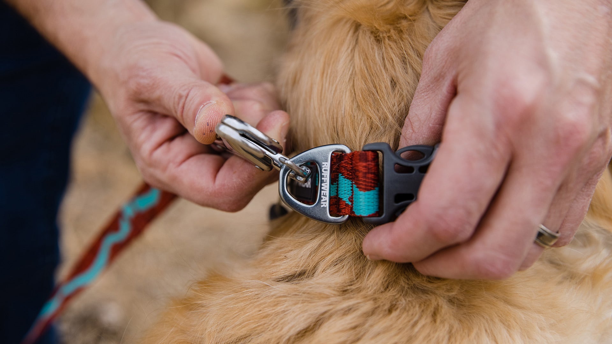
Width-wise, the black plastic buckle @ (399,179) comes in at 3.3 centimeters.
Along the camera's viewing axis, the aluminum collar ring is 21.0 centimeters out.
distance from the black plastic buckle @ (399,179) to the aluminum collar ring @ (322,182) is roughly 3.6 centimeters
